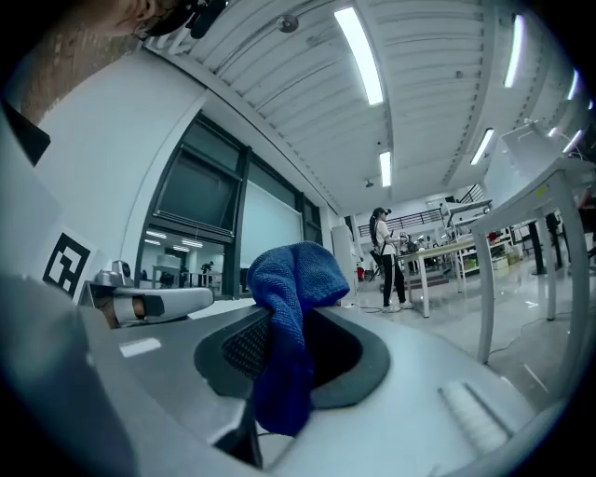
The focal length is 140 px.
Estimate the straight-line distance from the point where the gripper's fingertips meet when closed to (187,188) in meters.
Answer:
1.627

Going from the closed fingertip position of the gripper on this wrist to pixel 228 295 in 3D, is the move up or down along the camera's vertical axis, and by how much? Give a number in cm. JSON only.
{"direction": "down", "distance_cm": 52.8}

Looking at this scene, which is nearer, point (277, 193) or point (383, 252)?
point (383, 252)

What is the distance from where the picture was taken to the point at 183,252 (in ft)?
3.647

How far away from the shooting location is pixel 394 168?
98.94 inches

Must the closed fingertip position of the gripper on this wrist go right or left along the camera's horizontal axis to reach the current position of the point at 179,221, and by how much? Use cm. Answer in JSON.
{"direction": "left", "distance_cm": 104.1}

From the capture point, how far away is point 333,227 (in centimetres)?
350.0

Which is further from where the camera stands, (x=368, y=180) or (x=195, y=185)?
(x=368, y=180)

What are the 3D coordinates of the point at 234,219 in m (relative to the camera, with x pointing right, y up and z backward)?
(-0.692, 0.204, -1.480)

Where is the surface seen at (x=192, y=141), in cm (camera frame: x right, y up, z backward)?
(-127.3, 118.1, -128.6)

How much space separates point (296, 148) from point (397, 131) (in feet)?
5.682

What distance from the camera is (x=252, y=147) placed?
2.007 meters

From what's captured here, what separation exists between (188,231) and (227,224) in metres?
0.452

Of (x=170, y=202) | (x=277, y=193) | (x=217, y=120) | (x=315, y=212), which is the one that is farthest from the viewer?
(x=315, y=212)

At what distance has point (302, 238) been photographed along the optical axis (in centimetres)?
286.2

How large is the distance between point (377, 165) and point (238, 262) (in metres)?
3.207

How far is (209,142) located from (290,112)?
1.196 meters

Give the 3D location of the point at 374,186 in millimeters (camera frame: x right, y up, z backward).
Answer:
(2066, 1351, -3333)

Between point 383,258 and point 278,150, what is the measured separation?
7.530ft

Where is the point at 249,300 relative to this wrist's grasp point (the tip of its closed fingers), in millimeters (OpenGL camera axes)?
(-468, -574, -1198)

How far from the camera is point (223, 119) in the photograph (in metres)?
1.471

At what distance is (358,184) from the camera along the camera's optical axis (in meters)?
3.307

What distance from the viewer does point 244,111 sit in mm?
1447

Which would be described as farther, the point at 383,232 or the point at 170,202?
the point at 383,232

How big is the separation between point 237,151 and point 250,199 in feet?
2.761

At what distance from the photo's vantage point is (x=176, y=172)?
1.078 meters

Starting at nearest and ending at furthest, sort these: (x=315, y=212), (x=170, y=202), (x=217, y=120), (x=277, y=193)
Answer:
(x=170, y=202) < (x=217, y=120) < (x=277, y=193) < (x=315, y=212)
